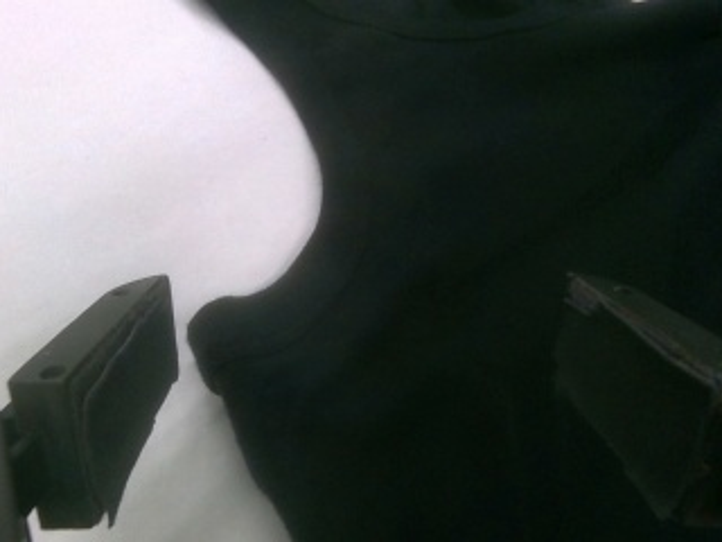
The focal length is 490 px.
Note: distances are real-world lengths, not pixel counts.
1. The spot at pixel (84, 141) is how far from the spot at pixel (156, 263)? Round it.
2 inches
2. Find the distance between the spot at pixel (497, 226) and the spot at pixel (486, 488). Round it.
3 inches
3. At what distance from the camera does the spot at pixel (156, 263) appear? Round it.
6 inches
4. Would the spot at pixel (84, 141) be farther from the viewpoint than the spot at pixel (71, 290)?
yes
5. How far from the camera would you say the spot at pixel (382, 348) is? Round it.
5 inches
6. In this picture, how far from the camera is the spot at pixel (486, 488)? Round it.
5 inches
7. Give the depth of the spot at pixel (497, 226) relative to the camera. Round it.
7 inches
